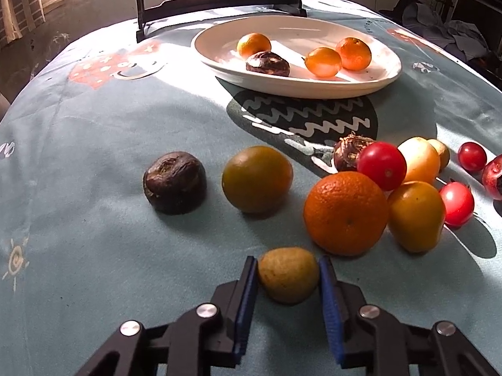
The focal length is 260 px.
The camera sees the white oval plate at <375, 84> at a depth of 211 millimetres.
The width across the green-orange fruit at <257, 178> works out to 39 millimetres.
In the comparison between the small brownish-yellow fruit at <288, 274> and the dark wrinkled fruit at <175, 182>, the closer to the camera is the small brownish-yellow fruit.
